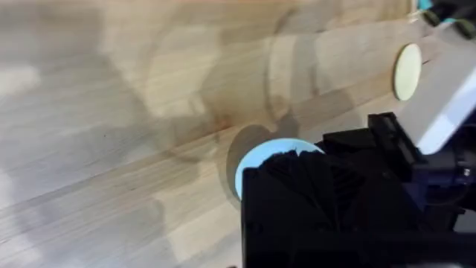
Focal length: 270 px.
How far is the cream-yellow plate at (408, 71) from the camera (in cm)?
54.5
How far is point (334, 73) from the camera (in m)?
0.423
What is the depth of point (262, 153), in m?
0.301
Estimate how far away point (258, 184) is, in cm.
15.3
